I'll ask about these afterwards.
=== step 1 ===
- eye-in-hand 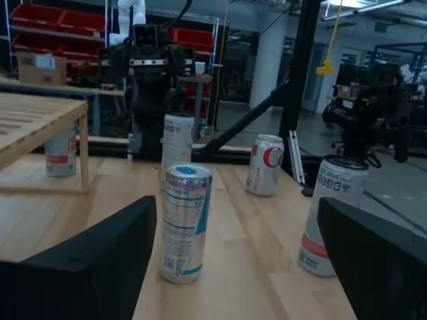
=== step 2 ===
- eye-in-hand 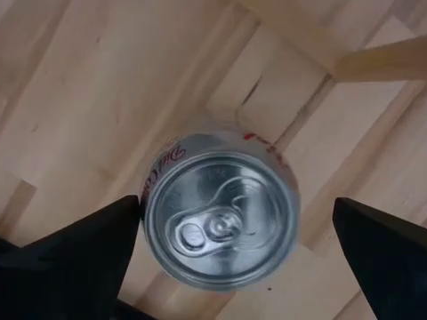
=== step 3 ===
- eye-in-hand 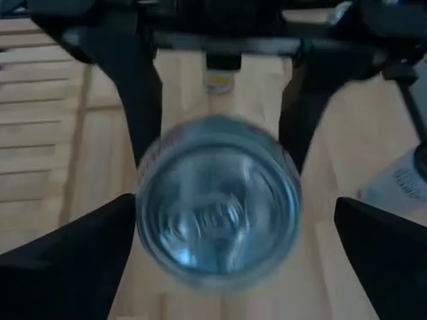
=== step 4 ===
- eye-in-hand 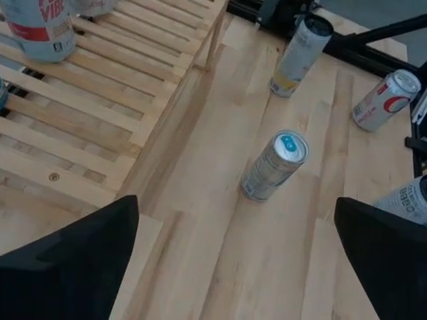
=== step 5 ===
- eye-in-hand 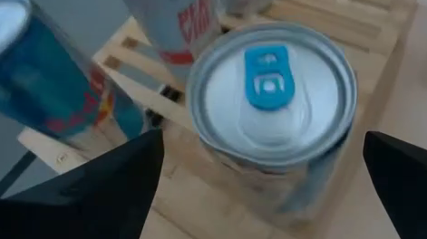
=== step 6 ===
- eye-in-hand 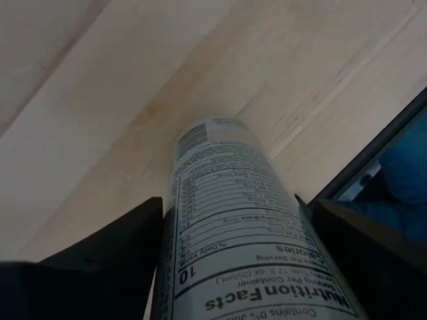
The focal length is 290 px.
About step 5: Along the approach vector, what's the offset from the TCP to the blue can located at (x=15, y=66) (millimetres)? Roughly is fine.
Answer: 26 mm ahead.
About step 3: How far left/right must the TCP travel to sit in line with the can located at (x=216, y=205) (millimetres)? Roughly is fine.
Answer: Just about 11 mm left.
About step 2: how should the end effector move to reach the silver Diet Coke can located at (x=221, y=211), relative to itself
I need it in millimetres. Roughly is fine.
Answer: 9 mm left, 9 mm up and 14 mm back to reach the silver Diet Coke can located at (x=221, y=211).
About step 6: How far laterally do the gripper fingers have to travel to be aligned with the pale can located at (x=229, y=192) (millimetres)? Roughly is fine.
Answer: For the pale can located at (x=229, y=192): 6 mm left.
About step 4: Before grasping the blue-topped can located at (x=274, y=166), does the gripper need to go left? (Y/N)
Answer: N
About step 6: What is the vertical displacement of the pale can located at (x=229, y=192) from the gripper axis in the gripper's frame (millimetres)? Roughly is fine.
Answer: Roughly 14 mm up.
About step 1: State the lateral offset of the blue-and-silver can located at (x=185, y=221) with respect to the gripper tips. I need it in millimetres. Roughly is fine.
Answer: That's 47 mm left.
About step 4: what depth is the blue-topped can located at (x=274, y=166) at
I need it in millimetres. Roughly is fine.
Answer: Approximately 381 mm.
